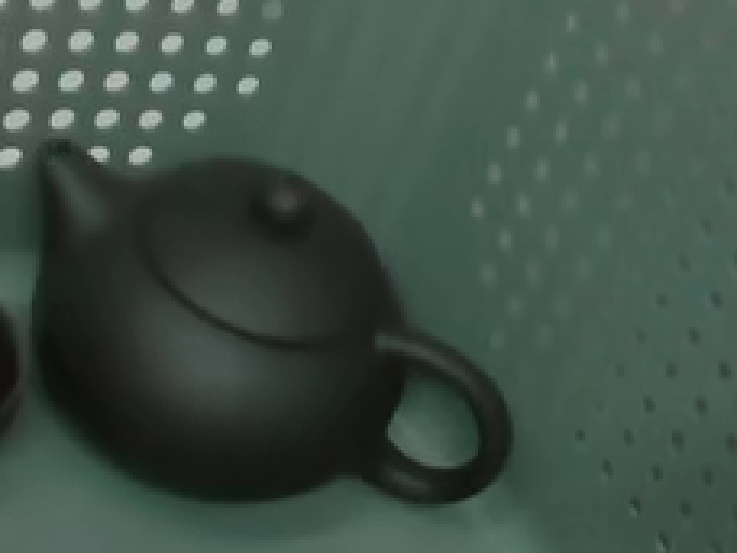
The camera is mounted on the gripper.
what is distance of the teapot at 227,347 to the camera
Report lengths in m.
0.390 metres.
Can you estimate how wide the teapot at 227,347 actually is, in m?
0.090 metres.
